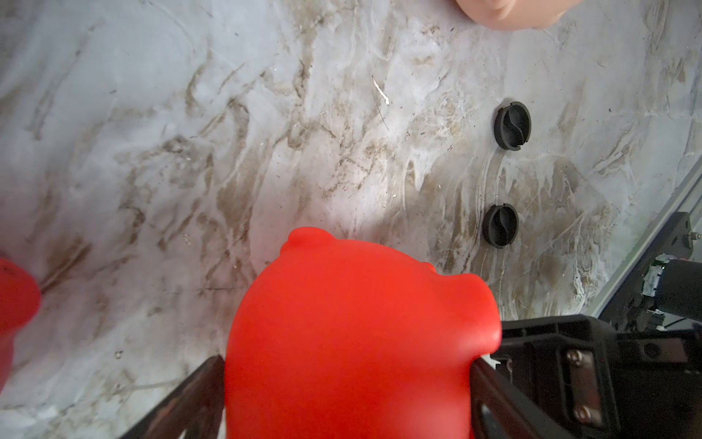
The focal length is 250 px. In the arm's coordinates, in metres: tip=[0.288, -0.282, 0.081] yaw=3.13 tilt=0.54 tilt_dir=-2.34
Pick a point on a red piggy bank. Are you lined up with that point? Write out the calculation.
Red piggy bank: pixel (359, 334)
Spot straight below the gripper: (346, 367)
Offset right in the image: about -0.002 m
Offset up in the image: about 0.021 m
Image right, in the arm's axes = (cos(yaw), sin(yaw)) = (cos(3.13), sin(3.13)) = (-1.000, 0.012)
Image up, in the arm's axes = (-sin(yaw), cos(yaw)) = (-0.012, -1.000)
Move = offset right * image right + offset up * image up = -0.002 * (-1.000, 0.012) + 0.021 * (-0.012, -1.000) = (0.002, -0.021) m
Target = tip + move = (0.288, -0.282) + (0.002, -0.021) = (0.290, -0.303) m
Distance to move = sqrt(0.002^2 + (-0.021)^2) = 0.021 m
Lined up (within 0.02 m)? 0.021 >= 0.02, so no
